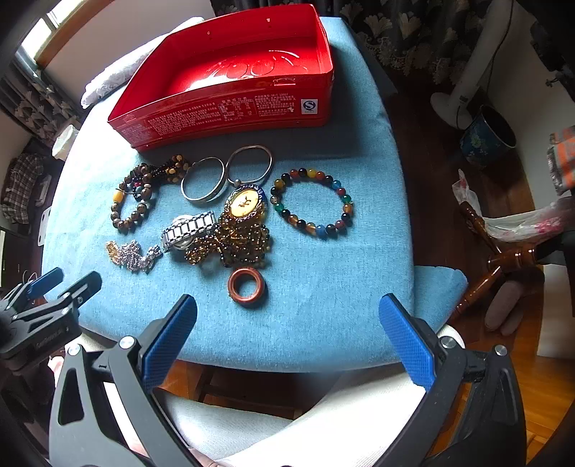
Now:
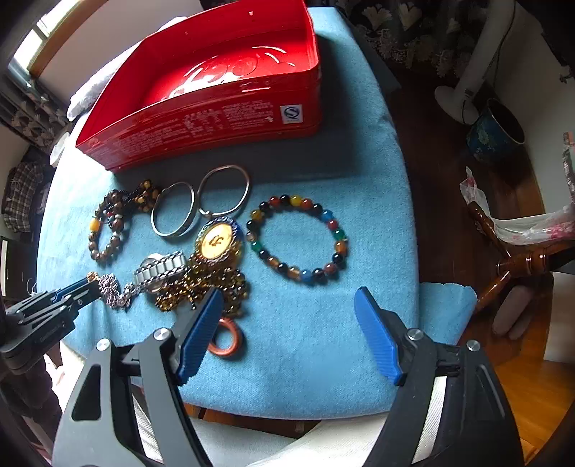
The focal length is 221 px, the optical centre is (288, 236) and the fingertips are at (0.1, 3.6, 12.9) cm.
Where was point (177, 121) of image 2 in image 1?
[213, 105]
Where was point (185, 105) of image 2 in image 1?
[222, 92]
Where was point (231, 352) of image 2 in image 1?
[254, 299]
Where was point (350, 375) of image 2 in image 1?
[359, 319]
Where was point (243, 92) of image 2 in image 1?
[274, 86]
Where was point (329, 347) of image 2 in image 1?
[340, 292]
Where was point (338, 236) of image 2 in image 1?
[345, 200]
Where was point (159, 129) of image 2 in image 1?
[195, 111]
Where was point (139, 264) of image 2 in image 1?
[169, 224]
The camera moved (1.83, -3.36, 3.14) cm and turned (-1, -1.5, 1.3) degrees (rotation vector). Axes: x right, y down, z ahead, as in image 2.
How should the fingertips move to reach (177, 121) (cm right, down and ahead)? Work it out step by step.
Match in image 1: (213, 105)
Lens distortion: too large to triangulate
Depth by eye ≈ 13.7 cm
Right of the camera ≈ -8.5 cm
Down from the camera ≈ -8.8 cm
Offset = (right, down, depth) - fingertips = (-8.5, -8.8, 13.7) - (0.1, 3.6, 12.9) = (-8.6, -12.4, 0.8) cm
Would the fingertips close on that exact spot? no
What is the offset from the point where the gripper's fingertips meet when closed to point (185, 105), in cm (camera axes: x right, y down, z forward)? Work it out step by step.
Match in image 1: (222, 92)
Lens distortion: too large to triangulate
Depth by eye ≈ 12.2 cm
Right of the camera ≈ -7.2 cm
Down from the camera ≈ -9.1 cm
Offset = (right, down, depth) - fingertips = (-7.2, -9.1, 12.2) - (0.1, 3.6, 12.9) = (-7.3, -12.7, -0.7) cm
Would the fingertips close on that exact spot? no
